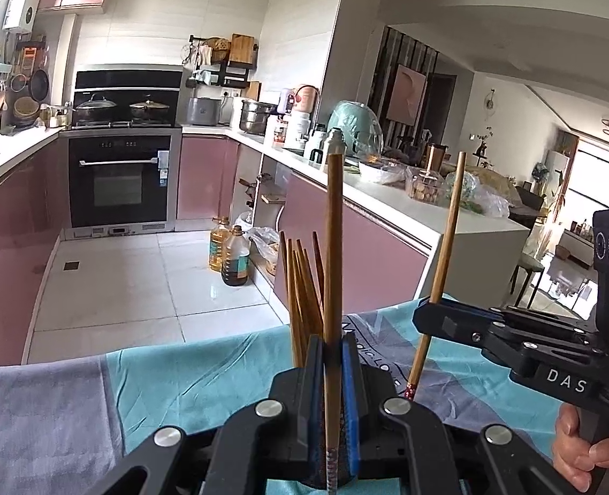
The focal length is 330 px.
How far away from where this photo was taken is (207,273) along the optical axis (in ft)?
6.440

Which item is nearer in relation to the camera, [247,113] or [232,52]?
[247,113]

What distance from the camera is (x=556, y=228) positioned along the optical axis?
4574 millimetres

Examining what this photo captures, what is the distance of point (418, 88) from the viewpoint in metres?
3.480

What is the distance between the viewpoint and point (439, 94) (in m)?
3.803

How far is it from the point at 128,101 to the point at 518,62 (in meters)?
4.196

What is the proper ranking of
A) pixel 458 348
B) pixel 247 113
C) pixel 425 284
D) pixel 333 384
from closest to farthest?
pixel 333 384 < pixel 458 348 < pixel 425 284 < pixel 247 113

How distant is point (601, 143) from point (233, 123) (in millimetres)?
6466

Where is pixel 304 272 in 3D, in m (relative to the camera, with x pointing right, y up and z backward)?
(0.000, -0.021, -0.280)

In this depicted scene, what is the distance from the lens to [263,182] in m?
1.819

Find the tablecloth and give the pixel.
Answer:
(60,395)

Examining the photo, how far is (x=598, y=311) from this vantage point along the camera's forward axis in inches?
5.92

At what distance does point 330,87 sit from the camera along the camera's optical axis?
1759mm

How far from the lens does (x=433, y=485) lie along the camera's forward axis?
49 mm

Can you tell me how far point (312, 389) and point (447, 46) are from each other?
4.511 metres

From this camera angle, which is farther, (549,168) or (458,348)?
(549,168)

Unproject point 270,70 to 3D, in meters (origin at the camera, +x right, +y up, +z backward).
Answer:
(-0.288, 1.393, -2.337)

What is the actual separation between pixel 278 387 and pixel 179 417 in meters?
0.278
